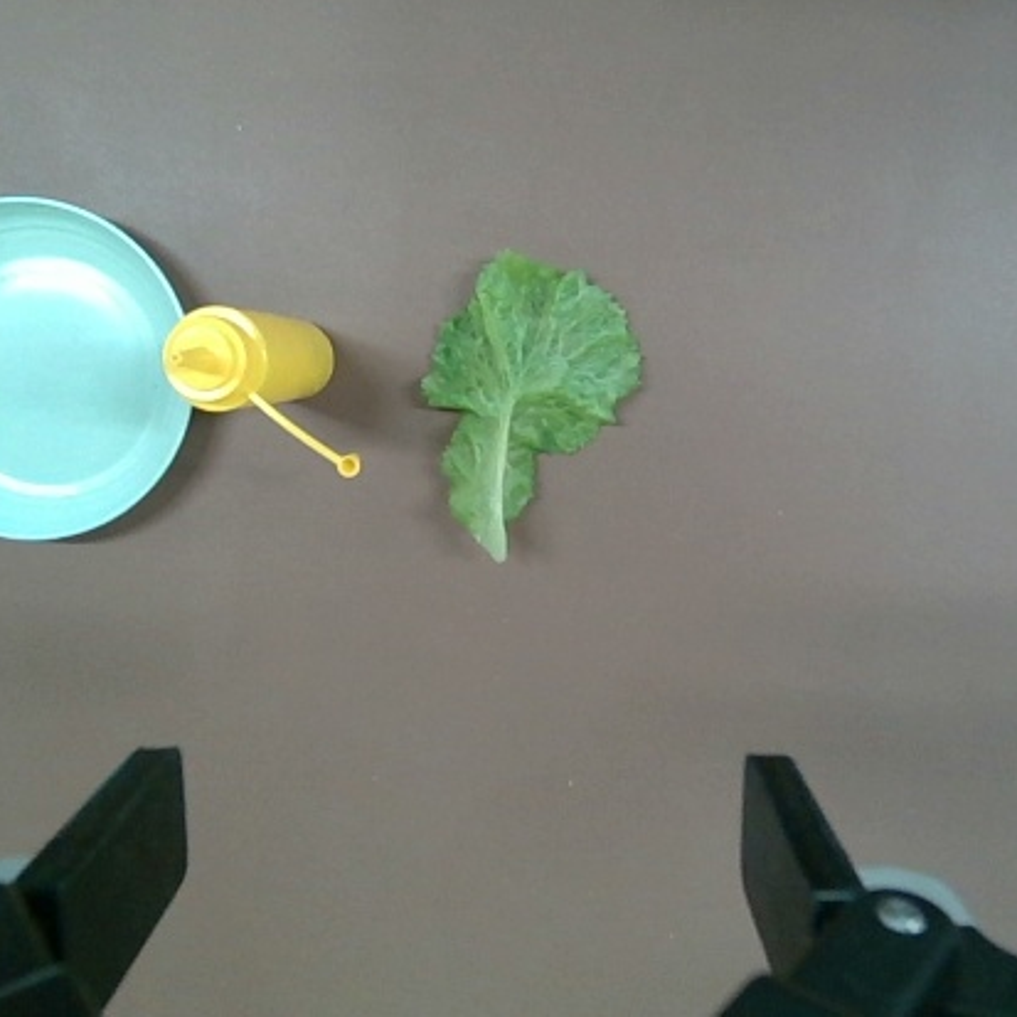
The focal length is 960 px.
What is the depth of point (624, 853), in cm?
59.4
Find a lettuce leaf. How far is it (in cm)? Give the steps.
Location: (538, 363)
Opposite edges: (447, 473), (595, 286)
Apparent size = √((595 − 447)² + (473 − 286)²) = 238 px
Physical size ≈ 13.9 cm
Depth = focal length × physical size / apparent size = 960 × 13.9 / 238 = 56.1 cm
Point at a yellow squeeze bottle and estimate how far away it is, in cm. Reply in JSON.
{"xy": [230, 358], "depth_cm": 41.9}
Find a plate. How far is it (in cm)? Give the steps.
Location: (23, 407)
Opposite edges: (23, 198), (23, 538)
Apparent size = 538 − 198 = 340 px
Physical size ≈ 19.9 cm
Depth = focal length × physical size / apparent size = 960 × 19.9 / 340 = 56.2 cm
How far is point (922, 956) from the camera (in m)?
0.097
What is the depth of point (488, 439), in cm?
55.0
